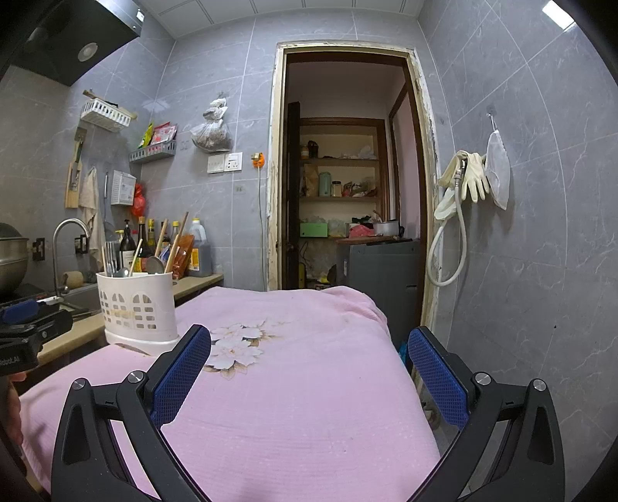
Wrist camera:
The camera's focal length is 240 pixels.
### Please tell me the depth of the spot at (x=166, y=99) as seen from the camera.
96.9 cm

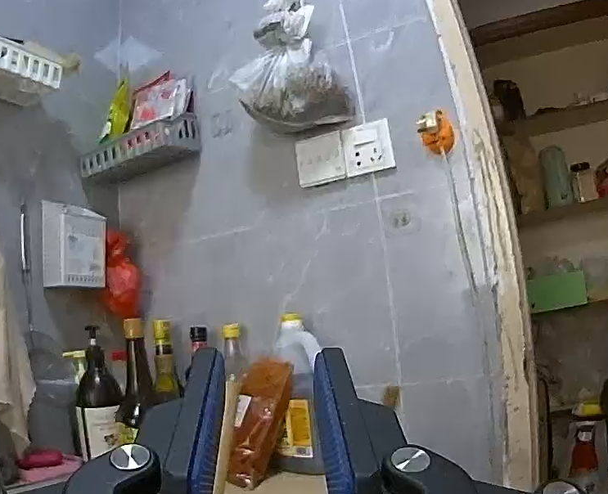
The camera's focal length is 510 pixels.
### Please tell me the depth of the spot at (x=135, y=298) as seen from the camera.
96.7 cm

